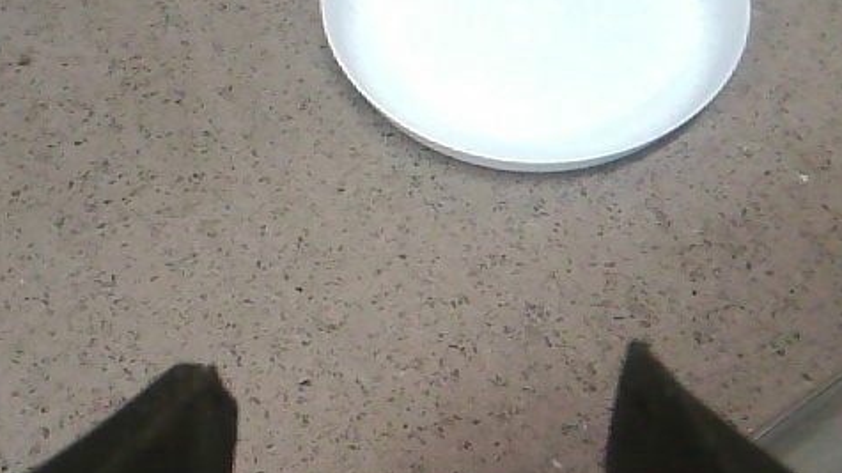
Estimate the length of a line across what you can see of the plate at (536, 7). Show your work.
Real span: about 18.2 cm
Edge pixels: (321, 8), (748, 8)
Span in the image = 748 - 321 = 427 px
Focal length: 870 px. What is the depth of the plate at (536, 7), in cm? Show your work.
Distance from the camera = focal length * real span / span in the image = 870 * 18.2 / 427 = 37.1 cm
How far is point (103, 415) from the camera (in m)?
0.31
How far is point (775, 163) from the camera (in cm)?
35.2
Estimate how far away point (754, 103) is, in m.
0.37
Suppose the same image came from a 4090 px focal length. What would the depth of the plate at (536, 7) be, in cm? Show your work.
Distance from the camera = focal length * real span / span in the image = 4090 * 18.2 / 427 = 174.3 cm
